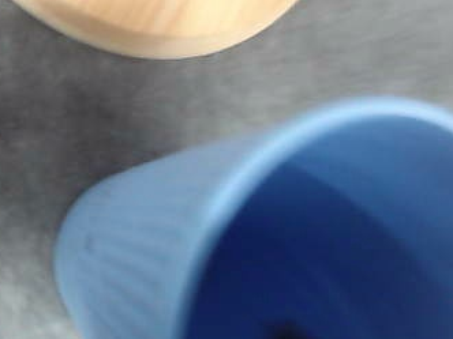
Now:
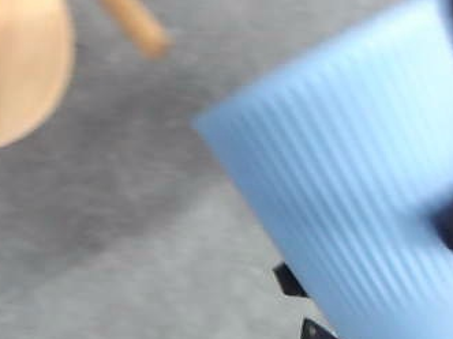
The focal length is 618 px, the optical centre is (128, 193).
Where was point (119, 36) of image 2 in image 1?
out of view
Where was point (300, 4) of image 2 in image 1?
out of view
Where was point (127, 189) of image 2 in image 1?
hidden
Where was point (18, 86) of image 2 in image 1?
out of view
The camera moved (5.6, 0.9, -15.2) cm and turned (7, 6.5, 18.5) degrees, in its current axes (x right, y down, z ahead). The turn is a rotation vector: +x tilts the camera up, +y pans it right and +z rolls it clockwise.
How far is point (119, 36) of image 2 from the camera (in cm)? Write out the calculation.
In image 1: out of view, so can't triangulate
Depth ≈ 41.6 cm
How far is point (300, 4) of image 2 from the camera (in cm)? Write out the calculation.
In image 1: out of view, so can't triangulate
Depth ≈ 49.5 cm
